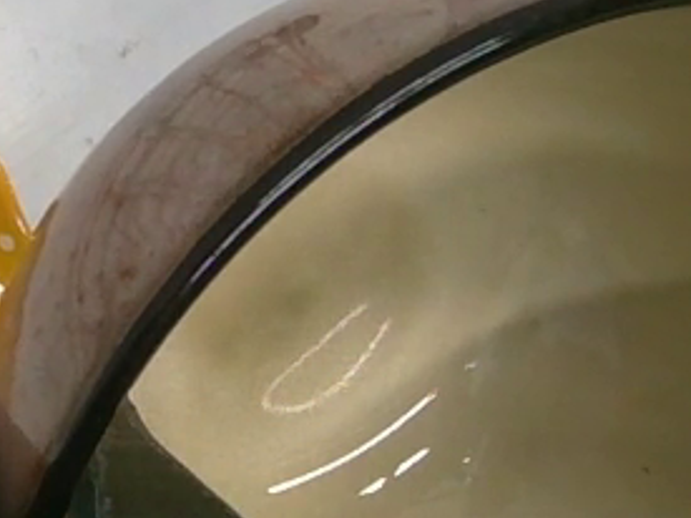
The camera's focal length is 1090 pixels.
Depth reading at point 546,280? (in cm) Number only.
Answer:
18.1
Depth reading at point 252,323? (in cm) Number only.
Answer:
17.0
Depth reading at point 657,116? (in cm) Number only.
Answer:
15.3
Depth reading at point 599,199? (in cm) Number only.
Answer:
16.9
